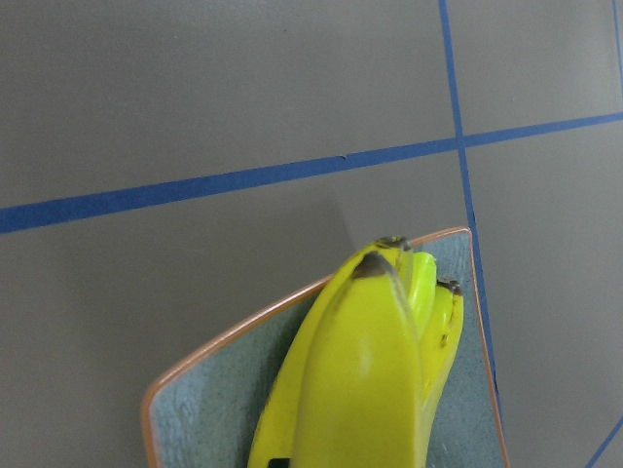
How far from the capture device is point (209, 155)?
0.792 ft

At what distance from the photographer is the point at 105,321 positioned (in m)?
0.209

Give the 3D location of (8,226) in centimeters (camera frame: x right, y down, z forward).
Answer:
(-12.6, -0.4, 18.6)

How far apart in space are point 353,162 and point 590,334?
0.423 metres

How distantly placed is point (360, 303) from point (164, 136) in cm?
14.0

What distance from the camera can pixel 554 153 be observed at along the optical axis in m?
0.486

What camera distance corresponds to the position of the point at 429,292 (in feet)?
0.701

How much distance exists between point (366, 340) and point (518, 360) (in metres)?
0.361

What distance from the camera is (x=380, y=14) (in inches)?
12.67

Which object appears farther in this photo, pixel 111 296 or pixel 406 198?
pixel 406 198

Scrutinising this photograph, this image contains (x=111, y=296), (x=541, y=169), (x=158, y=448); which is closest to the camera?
(x=158, y=448)

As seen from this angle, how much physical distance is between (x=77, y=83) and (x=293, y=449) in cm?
17.9

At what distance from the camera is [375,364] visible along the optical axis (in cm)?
13.7

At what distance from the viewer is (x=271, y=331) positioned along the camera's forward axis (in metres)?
0.195

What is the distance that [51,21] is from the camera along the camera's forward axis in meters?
0.196

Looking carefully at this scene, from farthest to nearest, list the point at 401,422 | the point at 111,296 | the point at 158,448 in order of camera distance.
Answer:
1. the point at 111,296
2. the point at 158,448
3. the point at 401,422

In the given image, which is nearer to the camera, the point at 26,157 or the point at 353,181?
the point at 26,157

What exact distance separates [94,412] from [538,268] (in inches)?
16.66

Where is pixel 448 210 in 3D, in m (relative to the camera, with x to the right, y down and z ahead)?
(0.112, -0.021, 0.370)

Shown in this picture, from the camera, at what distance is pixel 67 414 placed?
199 millimetres

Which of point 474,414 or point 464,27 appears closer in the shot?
point 474,414

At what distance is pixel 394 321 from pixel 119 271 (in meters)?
0.137

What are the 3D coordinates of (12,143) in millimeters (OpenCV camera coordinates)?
(-124, -38, 187)
